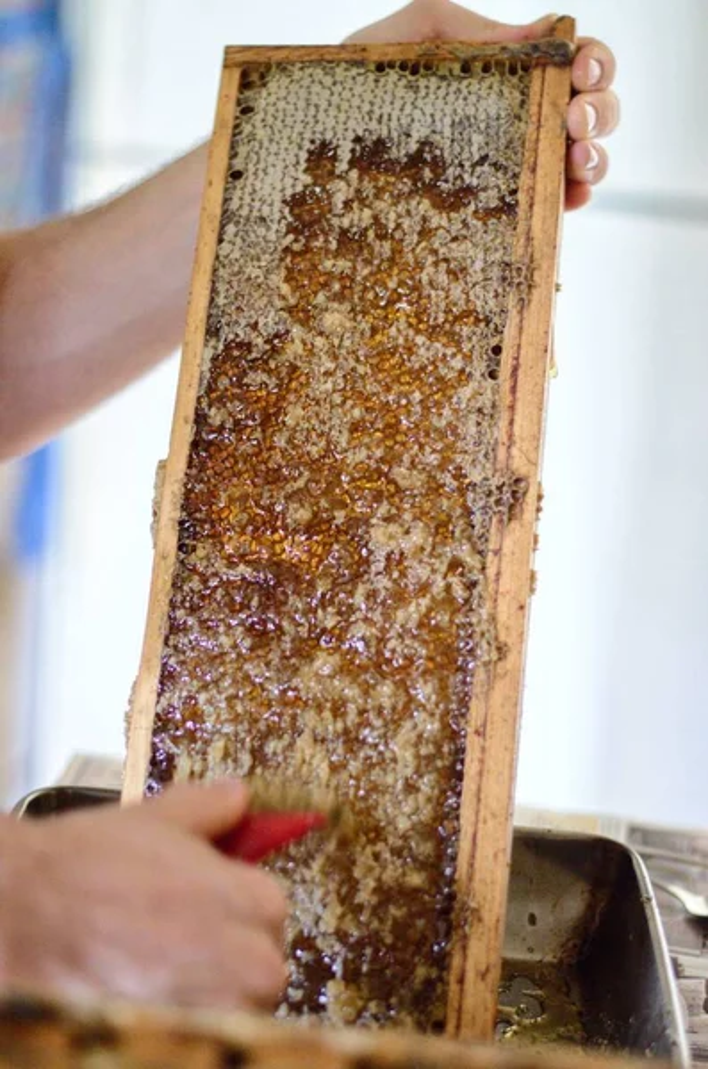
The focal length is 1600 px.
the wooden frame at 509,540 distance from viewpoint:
668 millimeters
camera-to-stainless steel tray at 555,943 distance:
751 millimeters
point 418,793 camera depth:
652 millimeters
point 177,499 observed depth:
695 millimeters
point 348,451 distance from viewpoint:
694 millimeters
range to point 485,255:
704 millimeters
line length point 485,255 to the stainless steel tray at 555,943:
321 millimeters
